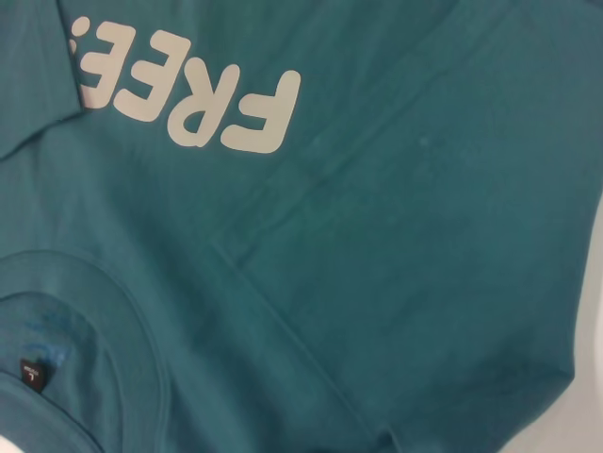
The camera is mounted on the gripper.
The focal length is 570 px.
### Can you tell if pixel (549,146) is more than 16 cm away from the camera? Yes or no?
yes

### distance camera pixel (575,207)
approximately 25.0 cm

### Which is closer: pixel (337,95), pixel (509,357)?
pixel (509,357)

### Along the viewing direction, how far away is pixel (204,69)?
approximately 33.5 cm

### how far apart pixel (337,95) and pixel (527,56)
approximately 9.3 cm

### I'd like the distance from the camera to pixel (527,56).
approximately 27.4 cm

